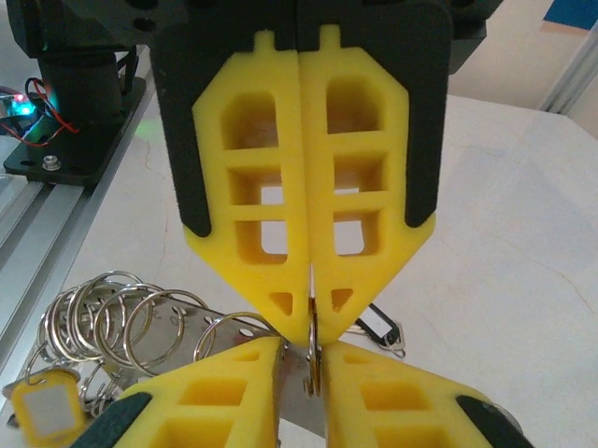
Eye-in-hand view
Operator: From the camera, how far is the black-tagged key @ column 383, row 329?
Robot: ~25.4 centimetres
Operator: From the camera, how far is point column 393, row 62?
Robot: ~6.4 centimetres
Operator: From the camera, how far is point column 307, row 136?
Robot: ~6.9 centimetres
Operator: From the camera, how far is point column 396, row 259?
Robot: ~7.7 centimetres
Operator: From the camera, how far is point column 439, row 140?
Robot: ~6.8 centimetres
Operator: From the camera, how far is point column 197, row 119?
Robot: ~6.9 centimetres
